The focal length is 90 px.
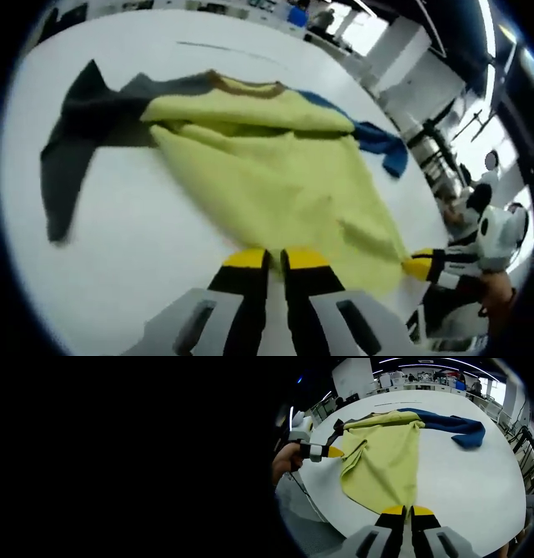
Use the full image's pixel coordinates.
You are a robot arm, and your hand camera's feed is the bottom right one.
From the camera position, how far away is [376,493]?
0.419 feet

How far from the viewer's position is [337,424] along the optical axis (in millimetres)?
290

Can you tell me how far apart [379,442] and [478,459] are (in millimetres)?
234

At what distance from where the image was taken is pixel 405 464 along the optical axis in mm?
153

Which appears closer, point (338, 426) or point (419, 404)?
point (338, 426)

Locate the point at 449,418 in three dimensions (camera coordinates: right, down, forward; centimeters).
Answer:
(12.6, -13.2, 20.6)

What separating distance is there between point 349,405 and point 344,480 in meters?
1.365

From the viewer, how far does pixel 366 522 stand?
0.106 meters

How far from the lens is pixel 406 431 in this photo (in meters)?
0.201

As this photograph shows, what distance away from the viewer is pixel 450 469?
145 mm

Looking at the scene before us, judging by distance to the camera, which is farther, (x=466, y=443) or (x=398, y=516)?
(x=466, y=443)

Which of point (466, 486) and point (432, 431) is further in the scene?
point (432, 431)

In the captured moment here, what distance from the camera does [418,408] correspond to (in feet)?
1.059

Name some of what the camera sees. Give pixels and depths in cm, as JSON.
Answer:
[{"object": "yellow garment", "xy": [384, 462], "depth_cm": 14.8}, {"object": "blue sleeve", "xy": [455, 427], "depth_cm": 20.7}]

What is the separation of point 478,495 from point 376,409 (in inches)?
21.13

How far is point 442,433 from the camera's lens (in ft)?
0.679

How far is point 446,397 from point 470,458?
0.600 m

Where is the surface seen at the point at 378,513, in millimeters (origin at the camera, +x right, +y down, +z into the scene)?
(-40, 73, 113)
